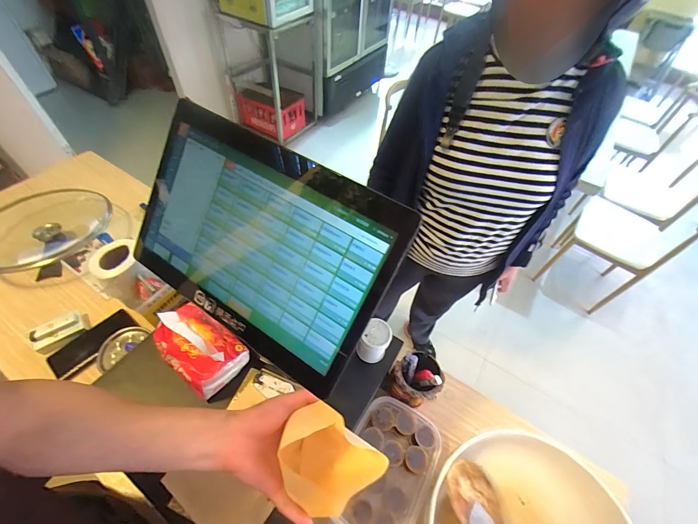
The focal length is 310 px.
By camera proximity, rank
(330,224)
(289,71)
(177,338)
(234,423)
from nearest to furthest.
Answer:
(330,224) → (234,423) → (177,338) → (289,71)

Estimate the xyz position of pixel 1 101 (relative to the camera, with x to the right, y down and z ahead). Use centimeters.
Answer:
(-139.1, -64.2, 123.8)

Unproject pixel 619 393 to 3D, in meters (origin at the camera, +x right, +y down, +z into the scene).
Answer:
(1.211, 0.586, 1.386)

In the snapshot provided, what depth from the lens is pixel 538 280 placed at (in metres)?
1.643

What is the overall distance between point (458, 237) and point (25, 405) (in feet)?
2.377

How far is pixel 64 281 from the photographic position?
72.1 cm

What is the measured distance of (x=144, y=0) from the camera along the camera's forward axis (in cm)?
158.2

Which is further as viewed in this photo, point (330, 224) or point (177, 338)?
point (177, 338)

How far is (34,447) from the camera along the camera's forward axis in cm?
29.5

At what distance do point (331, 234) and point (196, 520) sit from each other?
0.425 meters

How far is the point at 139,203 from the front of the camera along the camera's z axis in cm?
85.5

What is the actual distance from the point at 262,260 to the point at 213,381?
0.824 ft

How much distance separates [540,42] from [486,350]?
1226 millimetres

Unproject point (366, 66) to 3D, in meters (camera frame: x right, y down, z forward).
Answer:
(0.122, -1.373, 2.174)

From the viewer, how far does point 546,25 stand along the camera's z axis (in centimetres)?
49.1

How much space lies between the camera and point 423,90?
599mm

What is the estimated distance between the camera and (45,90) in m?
1.954

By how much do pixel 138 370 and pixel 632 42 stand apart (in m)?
2.639

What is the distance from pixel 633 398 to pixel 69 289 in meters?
2.097

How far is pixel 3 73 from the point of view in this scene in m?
1.212

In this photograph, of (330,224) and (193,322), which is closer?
(330,224)

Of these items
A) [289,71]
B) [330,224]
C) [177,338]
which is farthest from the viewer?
[289,71]

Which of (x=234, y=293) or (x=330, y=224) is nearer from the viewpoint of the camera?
(x=330, y=224)
